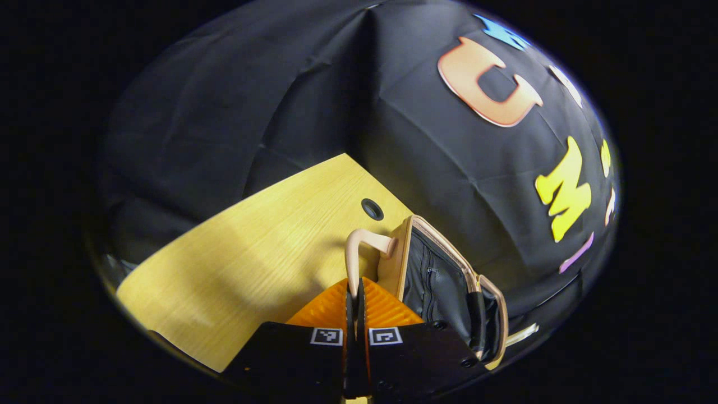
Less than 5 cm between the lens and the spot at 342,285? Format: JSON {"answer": false}
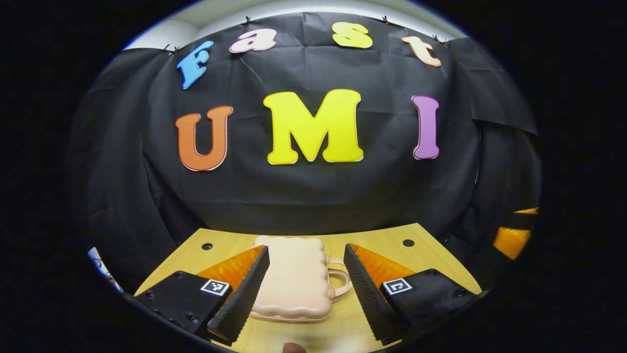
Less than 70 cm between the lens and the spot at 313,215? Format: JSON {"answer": true}
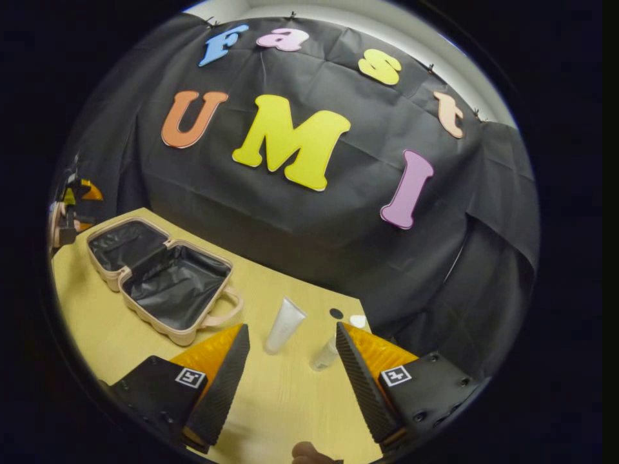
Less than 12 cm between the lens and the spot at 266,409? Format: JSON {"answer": false}
